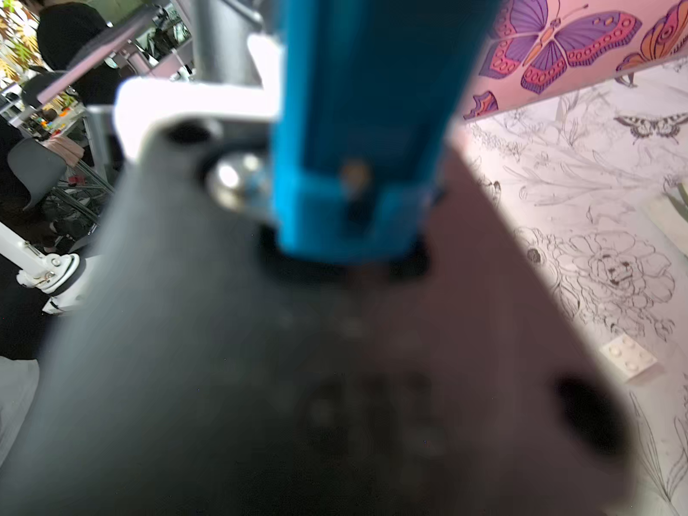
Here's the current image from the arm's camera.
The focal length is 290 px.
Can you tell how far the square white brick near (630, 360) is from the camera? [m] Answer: 0.314 m.
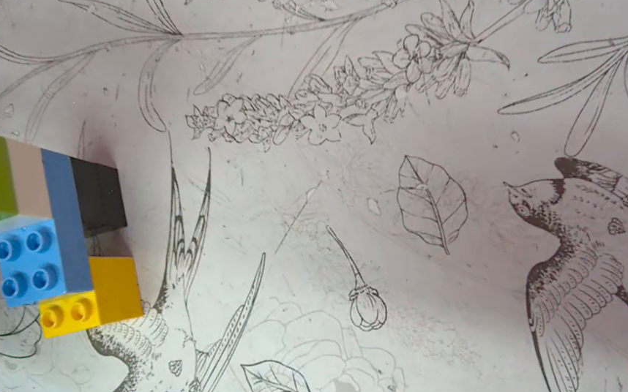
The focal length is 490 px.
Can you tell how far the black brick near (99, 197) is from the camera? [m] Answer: 0.267 m.
